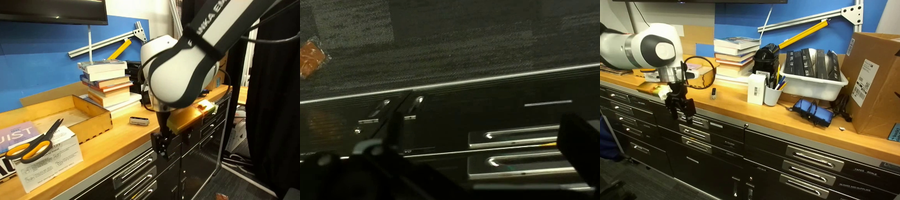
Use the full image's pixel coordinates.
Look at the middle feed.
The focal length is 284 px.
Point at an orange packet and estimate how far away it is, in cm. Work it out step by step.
Position in the image: (307, 59)
Endpoints: (300, 47), (318, 69)
Size in pixels = √((318 - 300)² + (69 - 47)²) = 28 px
Physical size ≈ 10.3 cm
Depth = focal length × physical size / size in pixels = 284 × 10.3 / 28 = 104.5 cm
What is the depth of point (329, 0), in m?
1.006
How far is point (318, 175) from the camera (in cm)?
9.7
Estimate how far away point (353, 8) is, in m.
1.001
